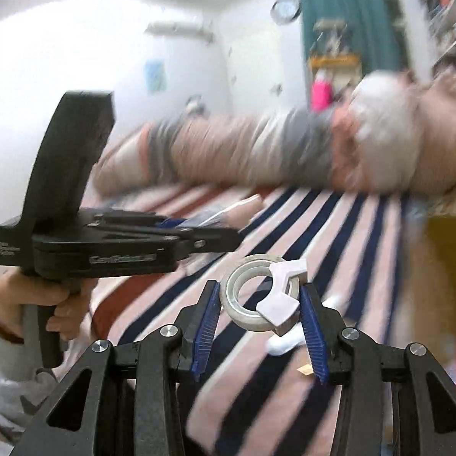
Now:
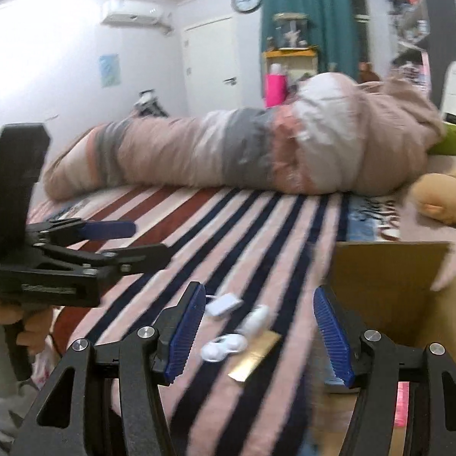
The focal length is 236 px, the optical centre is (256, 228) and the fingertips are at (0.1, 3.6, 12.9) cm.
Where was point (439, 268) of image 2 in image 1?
out of view
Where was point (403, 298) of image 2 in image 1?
out of view
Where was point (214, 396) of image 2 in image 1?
[279, 392]
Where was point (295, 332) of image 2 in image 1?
[368, 322]
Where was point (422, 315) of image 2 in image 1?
out of view
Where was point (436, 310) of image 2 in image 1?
out of view
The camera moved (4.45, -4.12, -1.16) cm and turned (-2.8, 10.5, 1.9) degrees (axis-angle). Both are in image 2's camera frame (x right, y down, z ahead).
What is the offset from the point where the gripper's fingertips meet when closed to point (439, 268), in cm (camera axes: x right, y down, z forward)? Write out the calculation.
Same point in image 1: out of view, so can't triangulate
Estimated depth ≈ 19.6 cm
Right of the camera ≈ 19.8 cm
Down from the camera ≈ 4.4 cm
From the fingertips = (right, down, depth) - fingertips = (19.8, 4.4, 19.6) - (0.1, 3.6, 12.9) = (19.7, 0.8, 6.7) cm
Would closing now pinch that exact spot? no
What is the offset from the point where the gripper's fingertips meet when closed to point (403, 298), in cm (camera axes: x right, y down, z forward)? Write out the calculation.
Same point in image 1: out of view, so can't triangulate
Estimated depth ≈ 22.8 cm
Right of the camera ≈ 17.1 cm
Down from the camera ≈ 8.2 cm
From the fingertips = (right, down, depth) - fingertips = (17.1, 8.2, 22.8) - (0.1, 3.6, 12.9) = (17.0, 4.6, 9.9) cm
Would closing now pinch that exact spot? no
